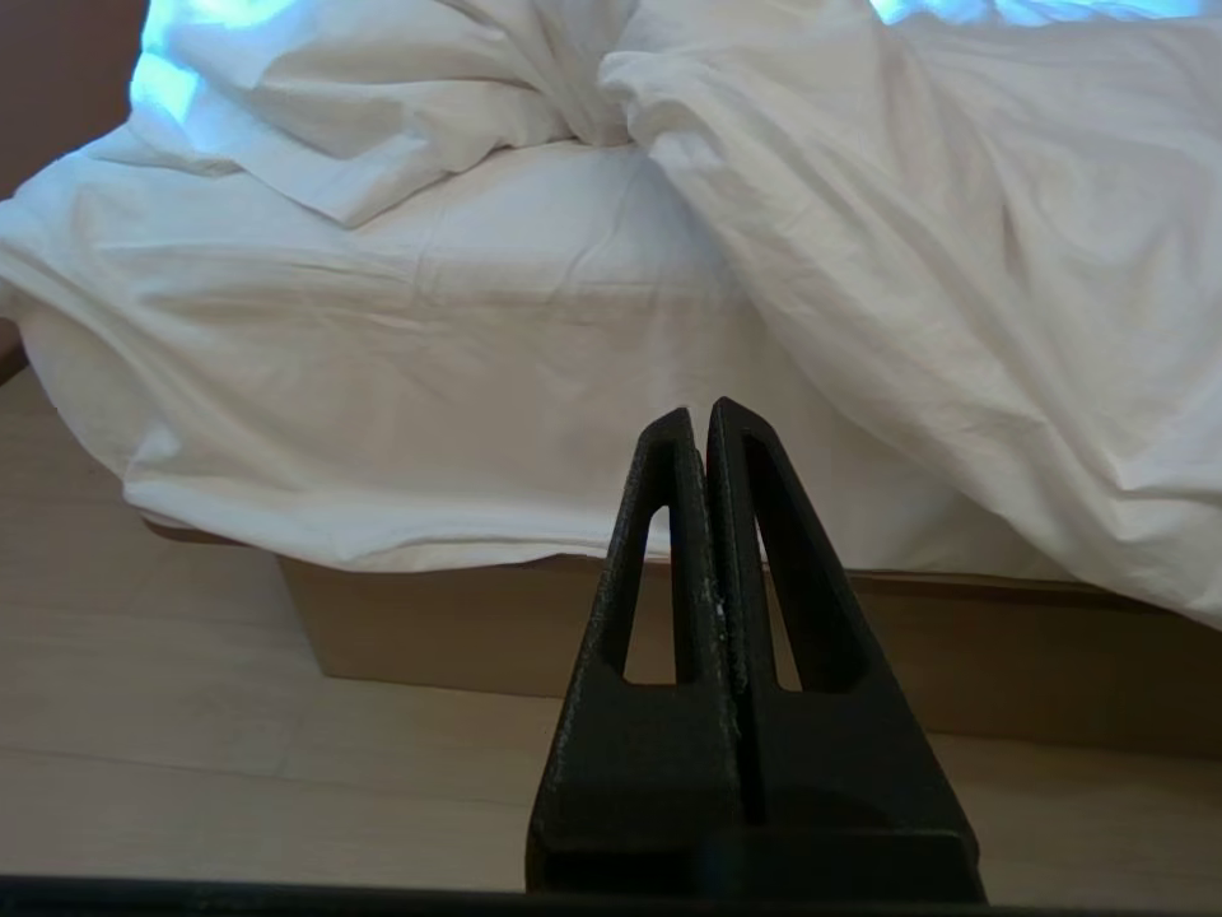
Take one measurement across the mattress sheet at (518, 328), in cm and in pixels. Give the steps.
Physical size: about 31.4 cm
Endpoints: (512, 560), (523, 149)
Apparent size = sqrt((523 - 512)^2 + (560 - 149)^2) = 411 px
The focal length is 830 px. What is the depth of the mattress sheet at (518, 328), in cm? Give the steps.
Depth = focal length * physical size / apparent size = 830 * 31.4 / 411 = 63.4 cm
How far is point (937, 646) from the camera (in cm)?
76.0
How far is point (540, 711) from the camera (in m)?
0.897
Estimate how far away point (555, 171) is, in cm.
60.2
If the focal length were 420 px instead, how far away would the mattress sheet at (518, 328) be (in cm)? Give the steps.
Depth = focal length * physical size / apparent size = 420 * 31.4 / 411 = 32.1 cm
